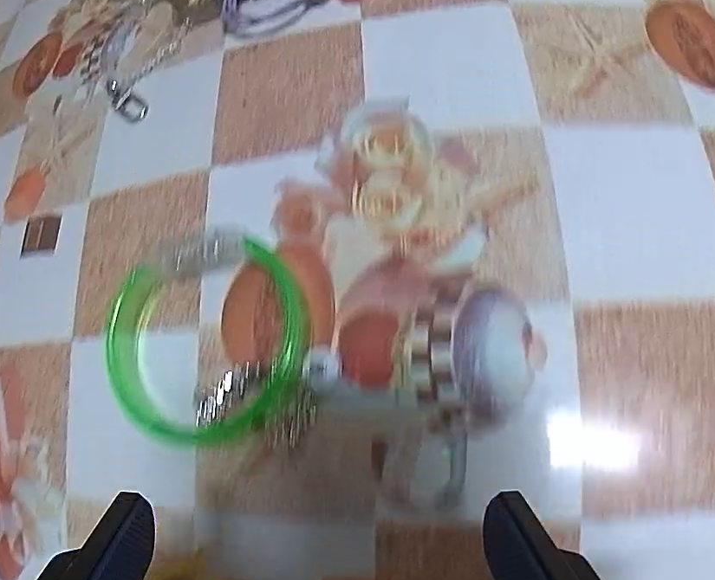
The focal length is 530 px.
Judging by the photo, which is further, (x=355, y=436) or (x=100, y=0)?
(x=100, y=0)

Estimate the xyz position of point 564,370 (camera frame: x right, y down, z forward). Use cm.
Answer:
(6.4, 2.3, 15.5)

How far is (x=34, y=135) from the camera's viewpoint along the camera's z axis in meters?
0.25

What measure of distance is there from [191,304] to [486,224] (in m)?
0.11

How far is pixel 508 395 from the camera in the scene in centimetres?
15.7

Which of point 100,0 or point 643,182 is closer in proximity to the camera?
point 643,182

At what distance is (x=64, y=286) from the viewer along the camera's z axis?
211 millimetres

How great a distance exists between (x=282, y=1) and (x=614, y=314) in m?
0.20

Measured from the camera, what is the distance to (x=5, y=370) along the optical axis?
0.21m

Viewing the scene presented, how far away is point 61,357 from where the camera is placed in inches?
7.92

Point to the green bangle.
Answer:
(206, 344)

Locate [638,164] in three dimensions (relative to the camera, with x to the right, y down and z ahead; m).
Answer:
(0.099, -0.047, 0.167)

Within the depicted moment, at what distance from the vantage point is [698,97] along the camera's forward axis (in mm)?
169

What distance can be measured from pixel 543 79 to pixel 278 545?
19.4 cm

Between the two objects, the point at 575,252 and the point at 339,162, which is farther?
the point at 339,162

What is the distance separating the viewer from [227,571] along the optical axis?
160 mm

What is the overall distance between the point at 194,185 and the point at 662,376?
0.18m

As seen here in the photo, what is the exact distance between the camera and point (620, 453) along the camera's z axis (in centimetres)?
14.3
